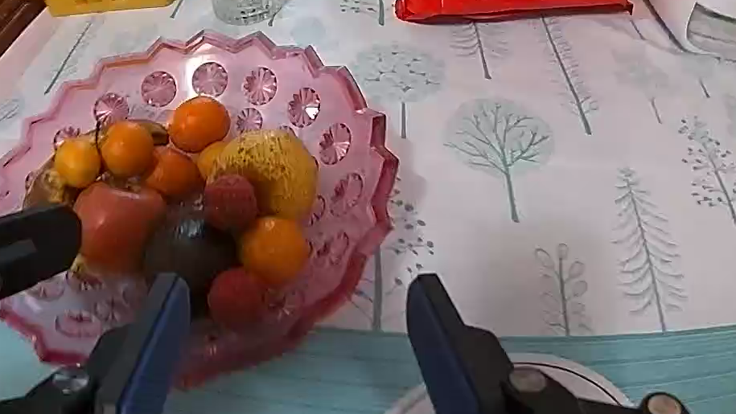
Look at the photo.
What distance separates the speckled red fruit @ (x=230, y=198) from the camera? Roughly is fine.
=> ~27 cm
How about the speckled red fruit @ (x=230, y=198), does it exceed 6 cm across?
=> No
